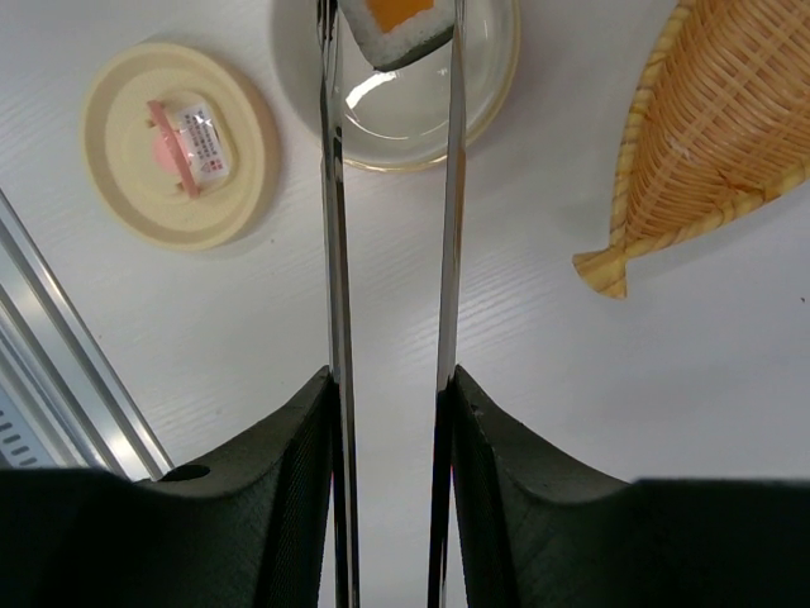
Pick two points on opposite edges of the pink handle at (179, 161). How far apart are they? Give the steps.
Real span ≈ 5.5 cm
Opposite edges: (152, 100), (195, 197)
Span in the image = √((195 − 152)² + (197 − 100)²) = 106 px
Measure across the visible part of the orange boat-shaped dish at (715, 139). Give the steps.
Real span ≈ 8.6 cm
Opposite edges: (628, 118), (801, 183)
Span in the image = √((801 − 628)² + (183 − 118)²) = 185 px
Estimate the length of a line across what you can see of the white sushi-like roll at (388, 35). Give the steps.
Real span ≈ 3.5 cm
Opposite edges: (353, 35), (451, 35)
Span in the image = 451 − 353 = 98 px
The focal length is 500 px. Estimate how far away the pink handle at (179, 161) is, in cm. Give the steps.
Depth = focal length × real span / span in the image = 500 × 5.5 / 106 = 25.9 cm
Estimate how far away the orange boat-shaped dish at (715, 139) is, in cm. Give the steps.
Depth = focal length × real span / span in the image = 500 × 8.6 / 185 = 23.2 cm
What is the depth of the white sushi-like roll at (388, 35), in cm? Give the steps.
Depth = focal length × real span / span in the image = 500 × 3.5 / 98 = 17.9 cm
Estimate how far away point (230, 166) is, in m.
0.279
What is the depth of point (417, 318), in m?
0.311
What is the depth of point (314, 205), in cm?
29.7
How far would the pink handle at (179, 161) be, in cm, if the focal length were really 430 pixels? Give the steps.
Depth = focal length × real span / span in the image = 430 × 5.5 / 106 = 22.3 cm
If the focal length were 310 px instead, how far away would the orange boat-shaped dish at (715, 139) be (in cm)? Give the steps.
Depth = focal length × real span / span in the image = 310 × 8.6 / 185 = 14.4 cm
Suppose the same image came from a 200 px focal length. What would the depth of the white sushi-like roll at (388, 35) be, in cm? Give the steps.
Depth = focal length × real span / span in the image = 200 × 3.5 / 98 = 7.1 cm
